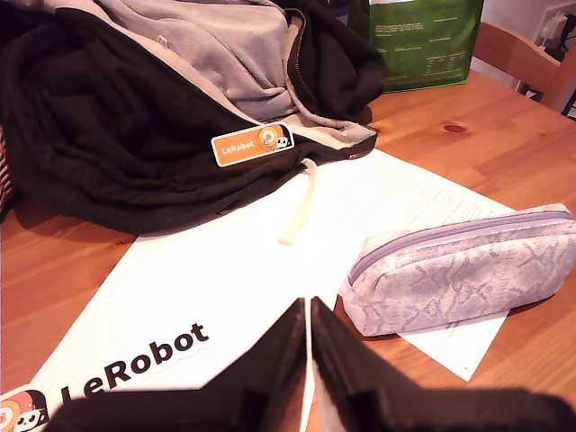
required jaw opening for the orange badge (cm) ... 3.7
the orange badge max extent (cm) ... 10.1
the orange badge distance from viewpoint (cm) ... 49.6
